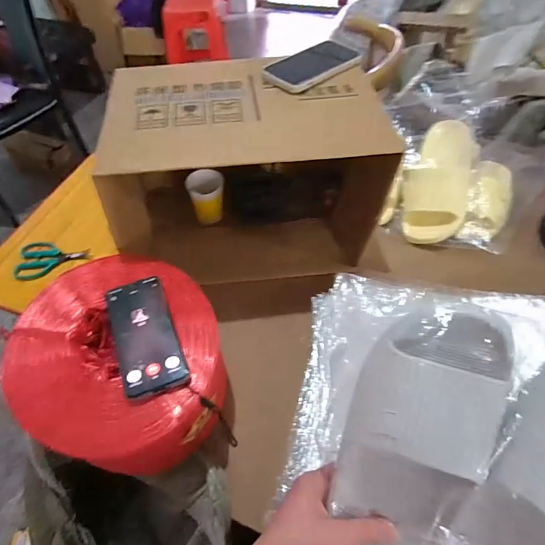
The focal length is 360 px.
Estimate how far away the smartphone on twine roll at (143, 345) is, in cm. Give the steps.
Edges: (128, 283), (161, 394)
Physical size: about 14.5 cm
Apparent size = sqrt((161 - 128)^2 + (394 - 283)^2) = 116 px
Distance from the camera = focal length * physical size / apparent size = 360 * 14.5 / 116 = 45.0 cm
